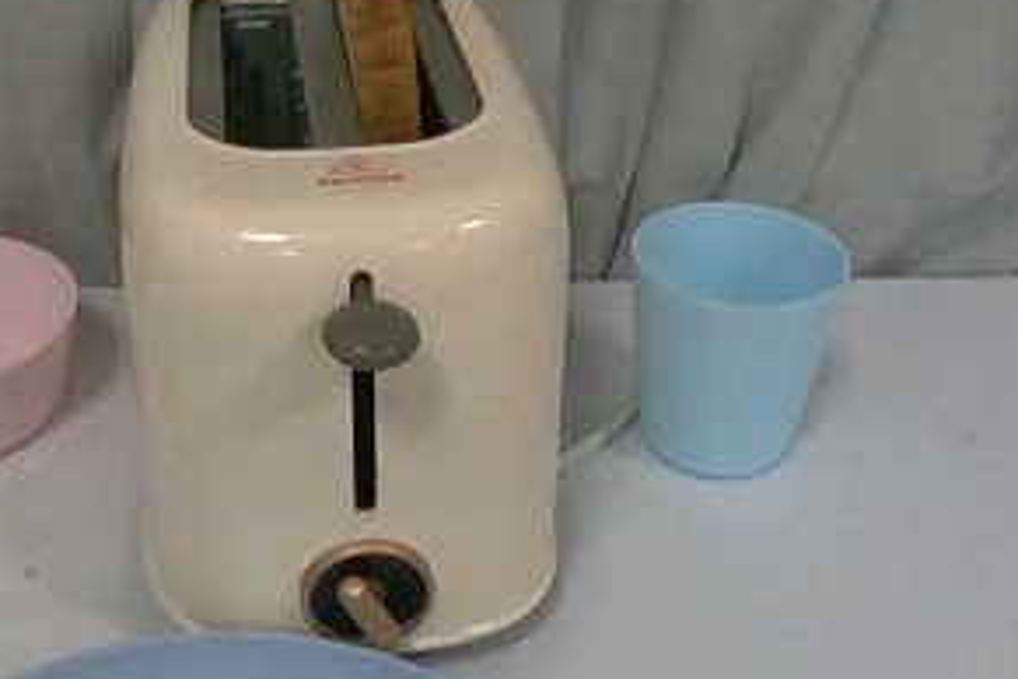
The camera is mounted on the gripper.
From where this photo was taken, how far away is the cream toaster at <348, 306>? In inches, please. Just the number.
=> 13.9
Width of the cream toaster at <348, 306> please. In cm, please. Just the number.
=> 12.2
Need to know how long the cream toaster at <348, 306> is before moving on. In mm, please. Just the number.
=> 184
